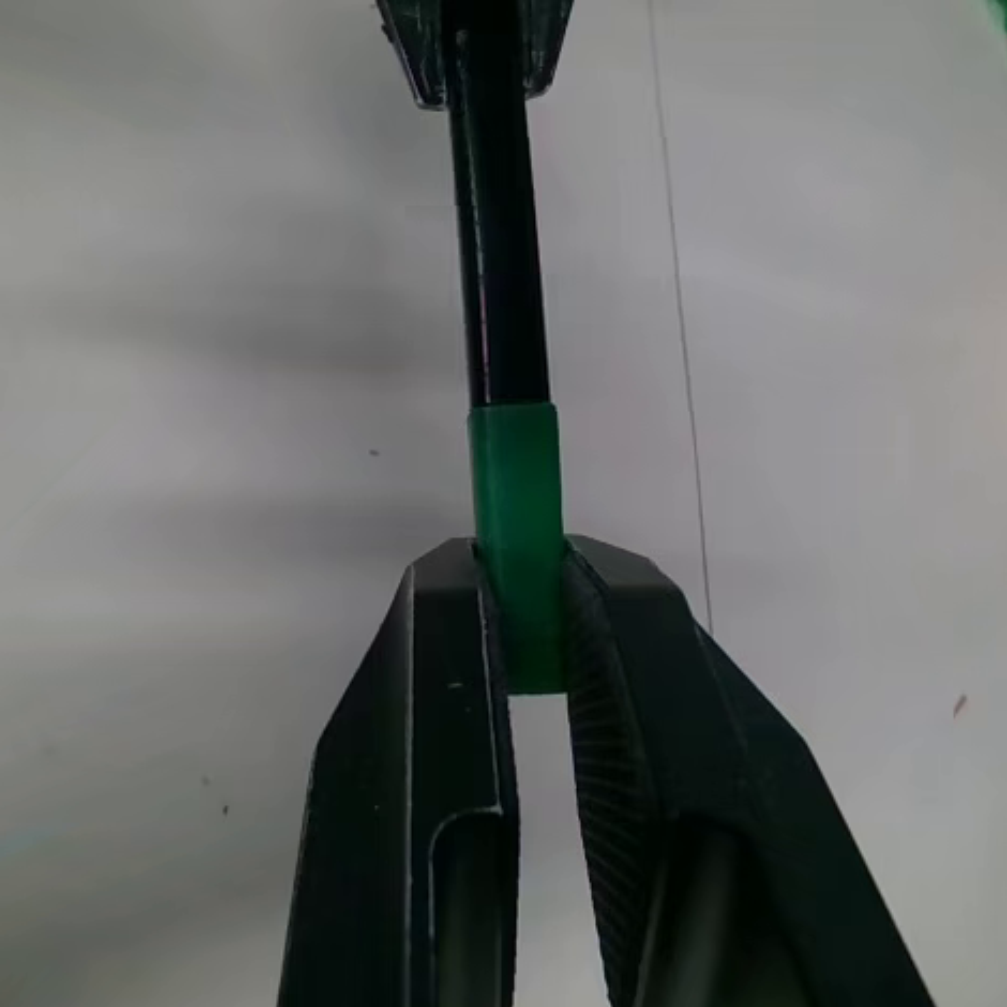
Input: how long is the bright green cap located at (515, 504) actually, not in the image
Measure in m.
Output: 0.032
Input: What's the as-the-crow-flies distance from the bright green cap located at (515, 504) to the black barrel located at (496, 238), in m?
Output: 0.032
